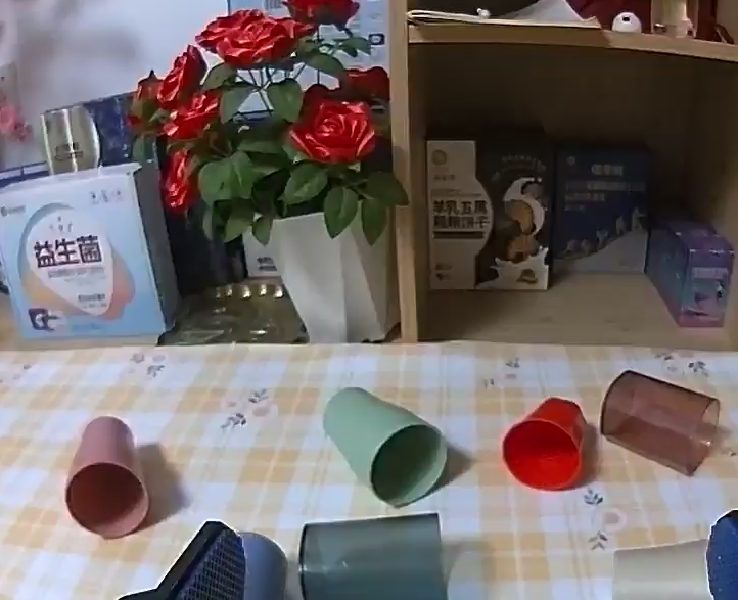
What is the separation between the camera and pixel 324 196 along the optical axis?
641 millimetres

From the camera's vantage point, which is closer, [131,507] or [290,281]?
[131,507]

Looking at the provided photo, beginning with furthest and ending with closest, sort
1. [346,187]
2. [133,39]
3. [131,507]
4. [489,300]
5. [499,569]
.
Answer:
[133,39]
[489,300]
[346,187]
[131,507]
[499,569]

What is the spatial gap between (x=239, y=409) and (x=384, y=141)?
0.31 metres

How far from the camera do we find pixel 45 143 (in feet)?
2.92

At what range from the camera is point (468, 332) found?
79.7 cm

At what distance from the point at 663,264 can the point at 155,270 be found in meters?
0.71

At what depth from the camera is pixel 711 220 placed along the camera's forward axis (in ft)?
2.60

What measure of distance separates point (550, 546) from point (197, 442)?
34.5cm

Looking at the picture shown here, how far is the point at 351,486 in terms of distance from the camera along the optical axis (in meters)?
0.52

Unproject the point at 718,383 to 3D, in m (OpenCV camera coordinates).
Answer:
(0.373, 0.085, 0.601)

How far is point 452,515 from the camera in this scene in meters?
0.47

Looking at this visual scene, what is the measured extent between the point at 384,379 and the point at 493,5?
58.3 cm

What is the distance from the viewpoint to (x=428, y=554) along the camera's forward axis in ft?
1.18

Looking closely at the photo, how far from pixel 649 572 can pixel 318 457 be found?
12.34 inches

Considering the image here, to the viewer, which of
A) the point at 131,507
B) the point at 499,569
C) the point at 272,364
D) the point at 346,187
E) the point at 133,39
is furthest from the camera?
the point at 133,39

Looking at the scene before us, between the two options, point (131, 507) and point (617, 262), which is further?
point (617, 262)

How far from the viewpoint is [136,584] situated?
42.8 centimetres

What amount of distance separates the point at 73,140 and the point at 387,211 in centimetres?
55.2

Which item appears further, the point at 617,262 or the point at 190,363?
the point at 617,262

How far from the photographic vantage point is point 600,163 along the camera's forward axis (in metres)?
0.87

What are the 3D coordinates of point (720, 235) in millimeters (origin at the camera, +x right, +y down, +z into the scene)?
(470, -97, 762)

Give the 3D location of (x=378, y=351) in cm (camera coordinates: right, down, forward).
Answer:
(1.1, 5.8, 72.0)
